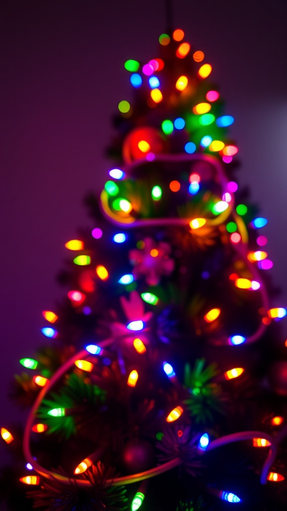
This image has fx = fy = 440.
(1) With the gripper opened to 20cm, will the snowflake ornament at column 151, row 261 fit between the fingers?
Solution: Yes.
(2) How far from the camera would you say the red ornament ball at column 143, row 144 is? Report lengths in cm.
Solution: Around 86.6cm.
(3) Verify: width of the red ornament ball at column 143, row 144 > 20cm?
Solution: No.
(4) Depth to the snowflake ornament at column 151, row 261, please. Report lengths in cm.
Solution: Around 81.7cm.
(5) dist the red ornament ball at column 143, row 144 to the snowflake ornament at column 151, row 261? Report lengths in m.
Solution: Around 0.237m.
